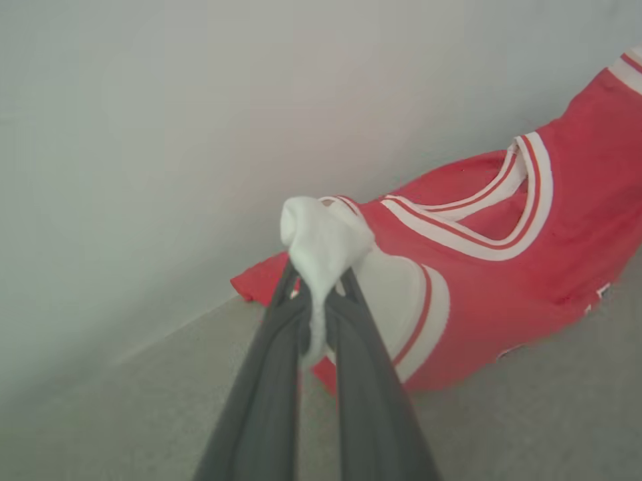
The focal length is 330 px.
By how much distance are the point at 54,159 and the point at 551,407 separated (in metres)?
0.43

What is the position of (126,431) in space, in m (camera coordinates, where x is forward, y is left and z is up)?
(0.226, 0.133, -0.130)

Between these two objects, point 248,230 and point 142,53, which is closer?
point 142,53

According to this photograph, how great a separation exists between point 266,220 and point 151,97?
0.19 meters

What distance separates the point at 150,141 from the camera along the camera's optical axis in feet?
1.05

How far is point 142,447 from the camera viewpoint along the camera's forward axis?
0.21 metres

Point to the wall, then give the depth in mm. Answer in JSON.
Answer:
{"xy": [75, 134], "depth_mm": 294}

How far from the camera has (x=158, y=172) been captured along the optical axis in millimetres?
341

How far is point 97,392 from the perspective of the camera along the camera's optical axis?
25.5 cm

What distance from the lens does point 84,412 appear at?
244 millimetres

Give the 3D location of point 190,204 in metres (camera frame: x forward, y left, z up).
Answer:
(0.377, 0.149, 0.042)

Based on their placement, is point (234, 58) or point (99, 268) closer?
point (234, 58)

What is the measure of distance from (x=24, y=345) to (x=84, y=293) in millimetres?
115

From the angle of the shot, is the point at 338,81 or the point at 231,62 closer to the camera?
the point at 231,62

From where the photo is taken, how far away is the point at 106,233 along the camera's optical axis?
36.3 centimetres

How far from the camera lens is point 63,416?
246 millimetres

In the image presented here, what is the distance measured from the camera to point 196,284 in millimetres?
450

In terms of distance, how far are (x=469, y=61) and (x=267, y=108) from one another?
0.26m
